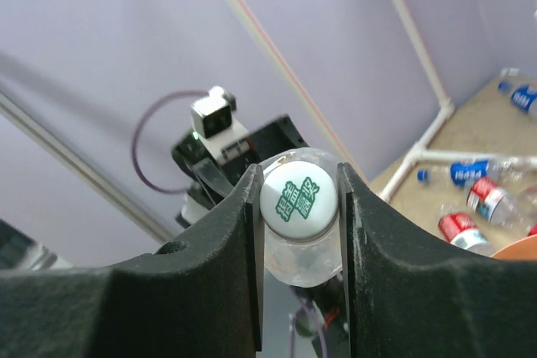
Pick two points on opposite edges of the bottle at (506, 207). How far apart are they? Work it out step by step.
Physical size ≈ 6.1 cm
Opposite edges: (496, 225), (514, 196)
Size in pixels = √((514 - 496)² + (225 - 196)²) = 34 px
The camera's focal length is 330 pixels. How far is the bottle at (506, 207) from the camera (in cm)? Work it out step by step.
Depth = focal length × physical size / size in pixels = 330 × 6.1 / 34 = 59.2 cm
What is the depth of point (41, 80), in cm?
65.9
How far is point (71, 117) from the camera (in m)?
0.69
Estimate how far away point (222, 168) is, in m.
0.40
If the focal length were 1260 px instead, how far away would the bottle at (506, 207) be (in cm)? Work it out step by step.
Depth = focal length × physical size / size in pixels = 1260 × 6.1 / 34 = 226.1 cm
